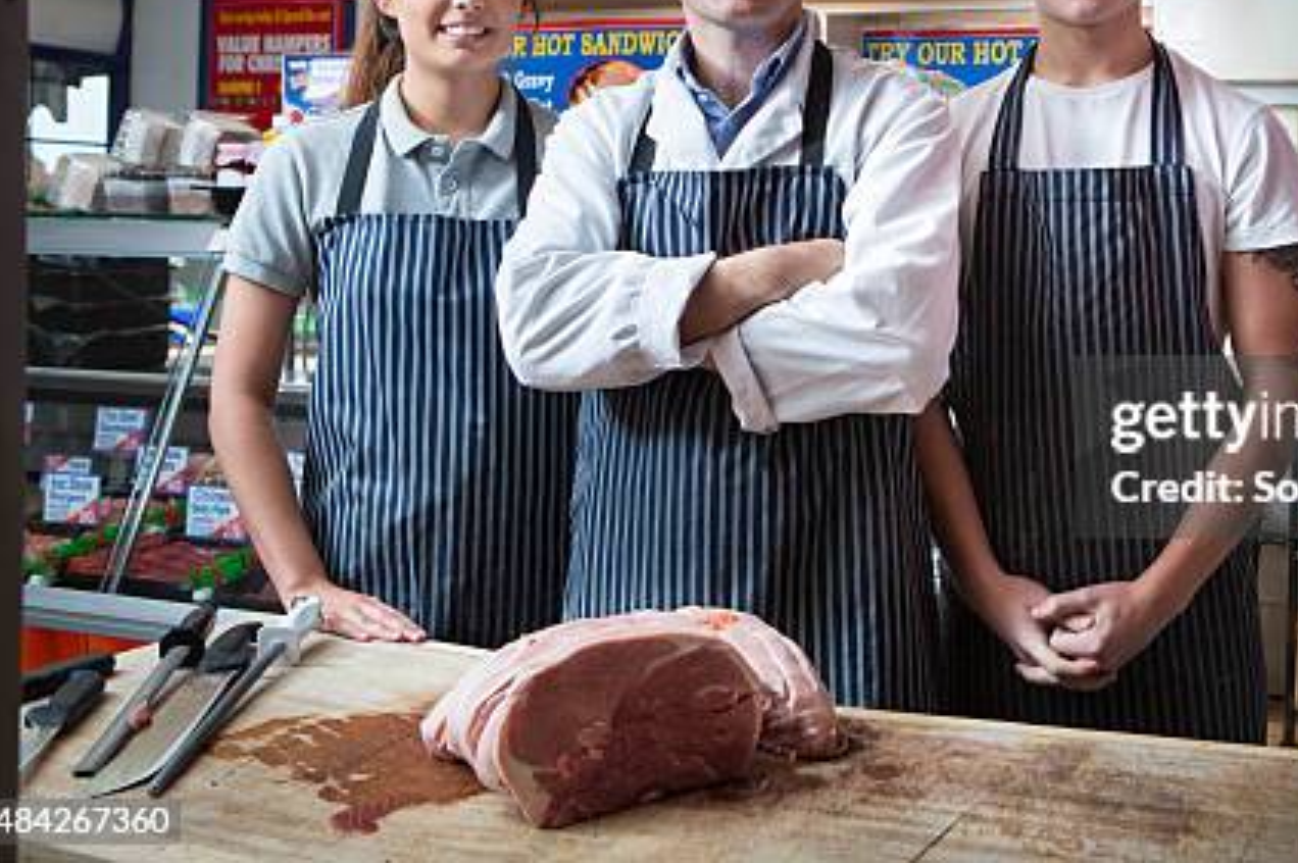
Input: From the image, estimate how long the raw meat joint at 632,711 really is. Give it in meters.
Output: around 0.38 metres
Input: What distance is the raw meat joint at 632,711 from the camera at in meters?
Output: around 2.27 metres
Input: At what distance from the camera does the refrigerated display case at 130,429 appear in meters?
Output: around 3.76 metres
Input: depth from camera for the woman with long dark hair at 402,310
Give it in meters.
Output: around 2.79 metres
